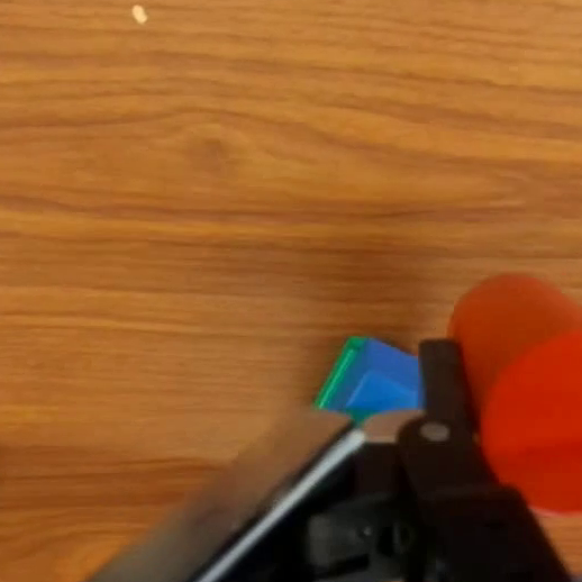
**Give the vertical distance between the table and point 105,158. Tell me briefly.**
Relative to the table, the height of point 105,158 is 0.0 cm.

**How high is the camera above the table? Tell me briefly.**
The camera is 28.8 cm above the table.

